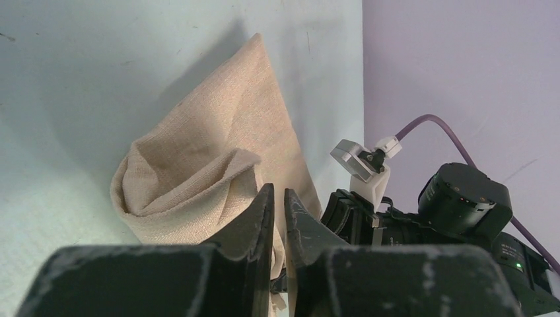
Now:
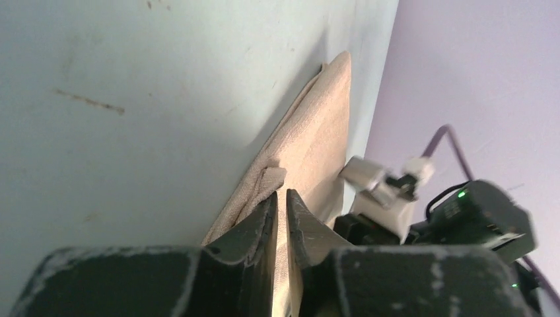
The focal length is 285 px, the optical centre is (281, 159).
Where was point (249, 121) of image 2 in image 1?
[151, 76]
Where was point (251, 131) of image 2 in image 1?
[157, 85]
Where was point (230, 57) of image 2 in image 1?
[116, 22]
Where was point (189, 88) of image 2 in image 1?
[76, 37]
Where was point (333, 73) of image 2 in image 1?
[244, 50]
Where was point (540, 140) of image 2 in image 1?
[539, 111]
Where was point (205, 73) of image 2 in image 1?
[90, 29]
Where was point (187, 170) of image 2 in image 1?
[87, 97]
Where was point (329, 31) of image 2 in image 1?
[246, 20]
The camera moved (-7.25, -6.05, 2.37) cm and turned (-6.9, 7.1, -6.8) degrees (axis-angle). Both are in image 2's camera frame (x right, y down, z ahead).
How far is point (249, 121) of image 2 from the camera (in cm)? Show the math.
Same point in image 1: (151, 76)
Lens distortion: small
Corrected for the turn = (151, 76) rotated by (6.9, -7.1, 6.8) degrees = (112, 11)
Parallax in x = 112 - 249 = -137 px
Pixels from centre = 112 - 281 = -169 px
Depth = (focal length * move right - pixels from centre * move ahead) / parallax = (285 * (-7.25) - (-169) * 2.37) / (-137) = (-2066.25 - (-400.53)) / (-137) = -1665.72 / (-137) = 12.2 cm
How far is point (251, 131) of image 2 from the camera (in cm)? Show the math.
Same point in image 1: (157, 85)
Lens distortion: small
Corrected for the turn = (157, 85) rotated by (6.9, -7.1, 6.8) degrees = (119, 22)
Parallax in x = 119 - 251 = -132 px
Pixels from centre = 119 - 281 = -162 px
Depth = (focal length * move right - pixels from centre * move ahead) / parallax = (285 * (-7.25) - (-162) * 2.37) / (-132) = (-2066.25 - (-383.94)) / (-132) = -1682.31 / (-132) = 12.7 cm
